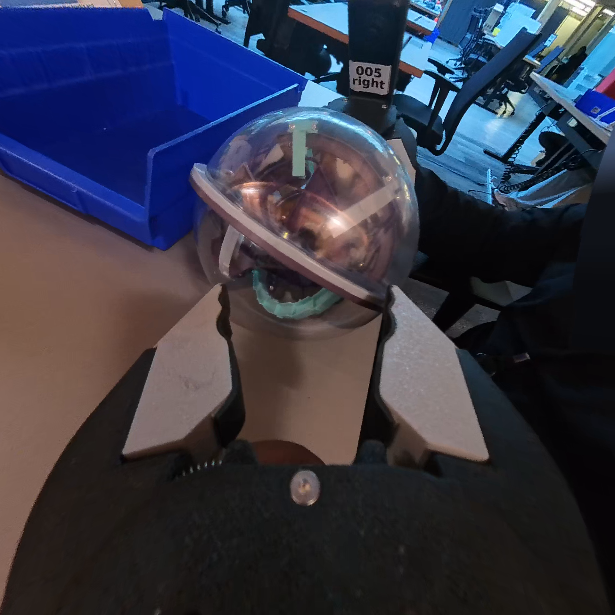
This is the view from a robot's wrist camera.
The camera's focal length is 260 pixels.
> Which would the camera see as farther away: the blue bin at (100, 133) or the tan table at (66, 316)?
the blue bin
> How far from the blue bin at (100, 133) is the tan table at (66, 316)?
26.8 centimetres
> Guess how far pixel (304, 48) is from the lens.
165.4 centimetres
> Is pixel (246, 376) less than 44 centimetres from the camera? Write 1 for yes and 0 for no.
1
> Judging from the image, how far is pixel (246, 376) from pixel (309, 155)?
16.1 centimetres
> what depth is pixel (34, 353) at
17.7 centimetres
